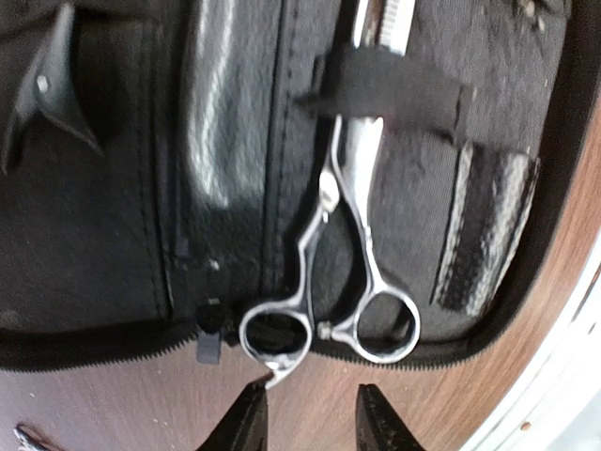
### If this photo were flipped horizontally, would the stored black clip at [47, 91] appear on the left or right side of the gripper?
right

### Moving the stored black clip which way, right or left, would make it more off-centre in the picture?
left

